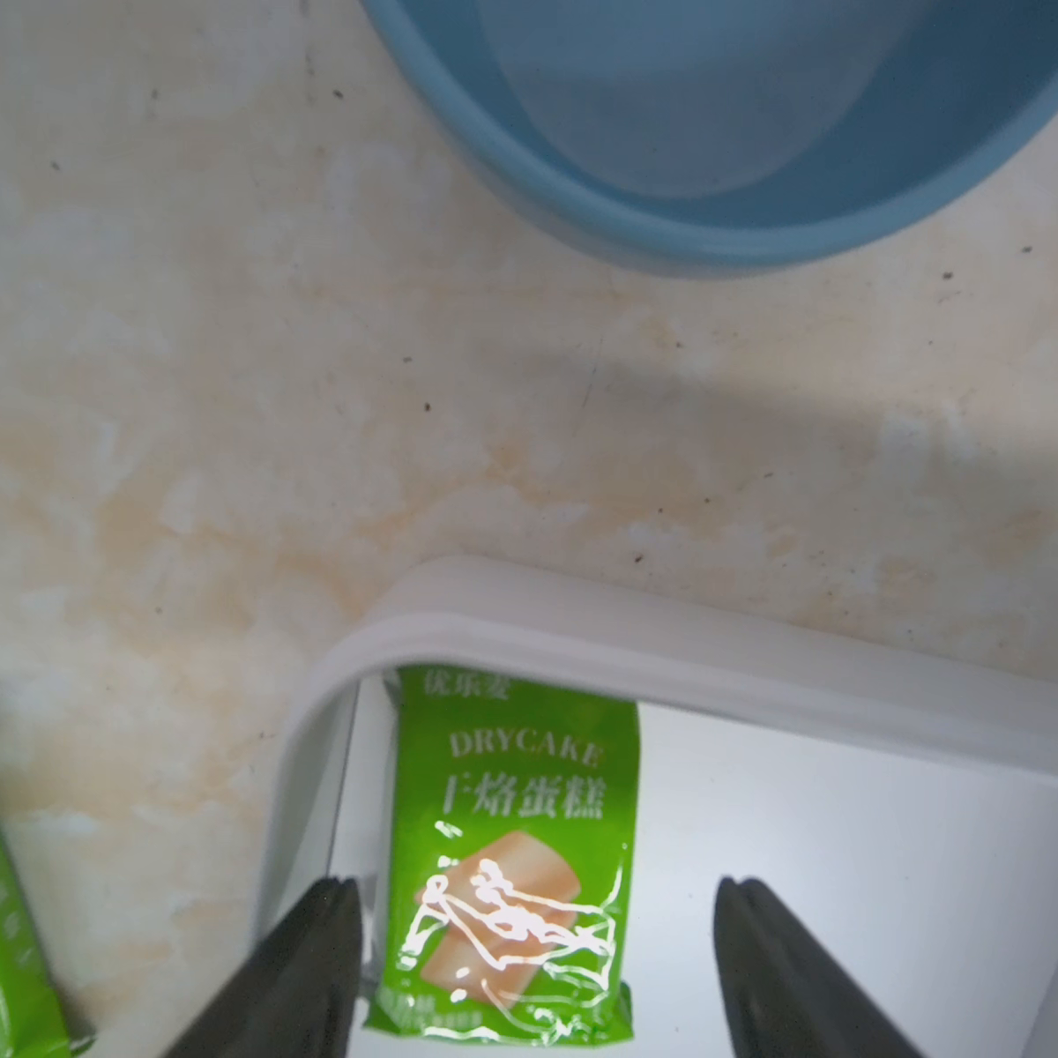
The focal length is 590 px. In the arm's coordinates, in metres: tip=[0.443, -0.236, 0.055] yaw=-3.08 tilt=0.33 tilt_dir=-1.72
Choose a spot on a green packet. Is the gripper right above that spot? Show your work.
Green packet: at (515, 758)
Spot straight below the gripper: (512, 859)
Gap right in the picture ≈ 0.001 m
Gap up in the picture ≈ 0.016 m
Picture right, in the arm's axes = (cos(yaw), sin(yaw)) = (cos(-3.08), sin(-3.08)) = (-0.998, -0.062)
Picture up, in the arm's axes = (-sin(yaw), cos(yaw)) = (0.062, -0.998)
Move = gap right × picture right + gap up × picture up = 0.001 × (-0.998, -0.062) + 0.016 × (0.062, -0.998) = (0.000, -0.016) m
New position = tip + move = (0.443, -0.236) + (0.000, -0.016) = (0.443, -0.252) m
Length of the move = √(0.000² + (-0.016)²) = 0.016 m
Lined up (within 0.02 m)? 0.016 < 0.02, so yes
